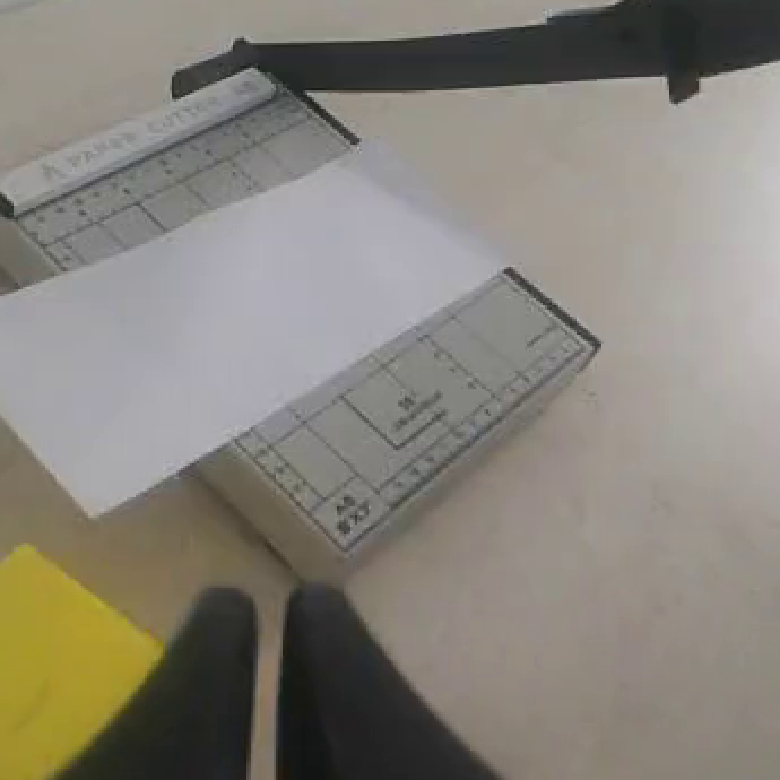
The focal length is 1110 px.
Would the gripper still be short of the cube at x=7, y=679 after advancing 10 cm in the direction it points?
Yep.
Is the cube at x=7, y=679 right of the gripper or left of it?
Left.
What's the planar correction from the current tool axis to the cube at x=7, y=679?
8.6 cm to the left / 12.4 cm down.
